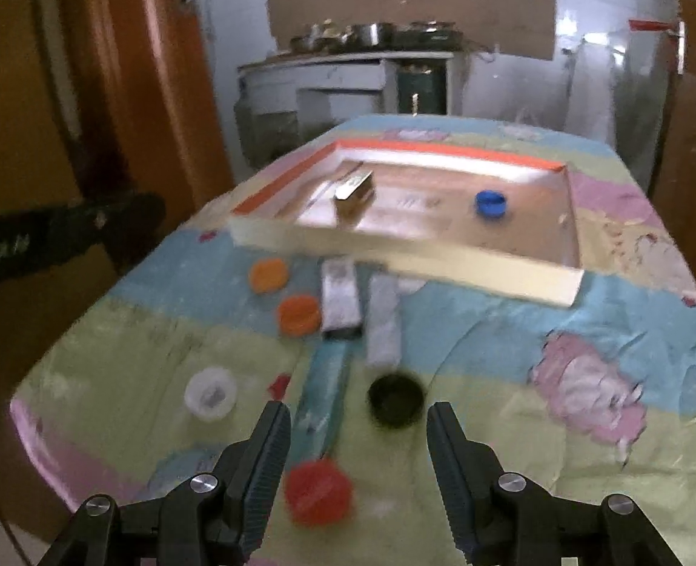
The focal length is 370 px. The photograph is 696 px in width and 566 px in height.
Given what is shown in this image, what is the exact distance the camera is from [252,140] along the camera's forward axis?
226.8 centimetres

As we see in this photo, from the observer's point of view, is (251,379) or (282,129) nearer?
(251,379)

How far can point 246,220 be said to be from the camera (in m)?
0.322

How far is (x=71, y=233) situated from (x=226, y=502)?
9.6cm

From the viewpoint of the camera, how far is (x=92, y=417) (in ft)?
0.653

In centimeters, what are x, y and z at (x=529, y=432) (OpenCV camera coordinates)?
(9.3, 7.6, 16.5)

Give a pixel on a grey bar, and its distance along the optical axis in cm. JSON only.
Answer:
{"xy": [384, 323], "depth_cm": 21.7}

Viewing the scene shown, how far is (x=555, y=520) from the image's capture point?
5.5 centimetres

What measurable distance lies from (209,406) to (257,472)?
138mm

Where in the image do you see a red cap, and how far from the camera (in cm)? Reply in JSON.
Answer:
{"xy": [318, 490], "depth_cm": 14.0}

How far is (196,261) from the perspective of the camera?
0.333 m

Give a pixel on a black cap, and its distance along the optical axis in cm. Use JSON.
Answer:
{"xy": [396, 400], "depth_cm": 18.5}

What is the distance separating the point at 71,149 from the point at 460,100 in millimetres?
1969

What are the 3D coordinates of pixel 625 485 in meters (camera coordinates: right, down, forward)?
(0.140, 0.098, 0.129)

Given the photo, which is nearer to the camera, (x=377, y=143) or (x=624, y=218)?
(x=624, y=218)

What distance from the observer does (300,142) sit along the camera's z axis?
208.2 cm

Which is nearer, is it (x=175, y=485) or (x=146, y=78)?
(x=175, y=485)

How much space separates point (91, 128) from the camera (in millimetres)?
319

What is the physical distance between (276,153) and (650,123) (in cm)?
204.7

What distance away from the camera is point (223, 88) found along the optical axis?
253.6 centimetres
